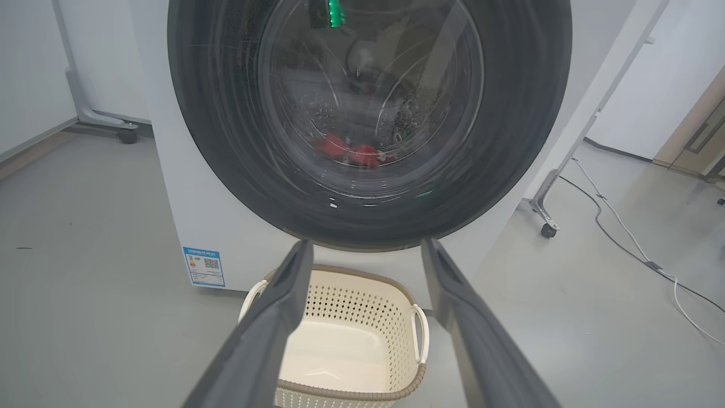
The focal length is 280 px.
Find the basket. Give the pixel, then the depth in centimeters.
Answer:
(351, 300), 51.4 centimeters

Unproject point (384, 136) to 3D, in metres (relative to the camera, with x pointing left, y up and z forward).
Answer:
(-0.037, 0.094, 0.438)

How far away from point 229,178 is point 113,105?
0.87 meters

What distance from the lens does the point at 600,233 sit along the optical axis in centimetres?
116.5

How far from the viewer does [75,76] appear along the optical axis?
0.82m

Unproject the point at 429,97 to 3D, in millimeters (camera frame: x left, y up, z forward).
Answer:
(-95, 138, 389)

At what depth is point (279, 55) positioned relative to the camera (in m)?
0.34

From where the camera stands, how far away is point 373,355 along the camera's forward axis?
0.50 metres

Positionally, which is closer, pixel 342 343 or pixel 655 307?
pixel 342 343

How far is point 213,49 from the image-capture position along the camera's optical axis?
0.29 metres

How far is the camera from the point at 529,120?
1.085ft

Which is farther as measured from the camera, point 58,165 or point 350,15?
point 58,165

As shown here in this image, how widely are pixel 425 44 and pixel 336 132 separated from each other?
17.7 cm

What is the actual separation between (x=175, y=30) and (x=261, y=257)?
350mm

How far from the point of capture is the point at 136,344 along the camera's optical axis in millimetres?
440

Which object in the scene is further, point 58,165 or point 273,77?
point 58,165

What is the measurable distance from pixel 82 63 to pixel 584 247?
181.1 centimetres

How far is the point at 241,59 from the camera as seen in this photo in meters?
0.32
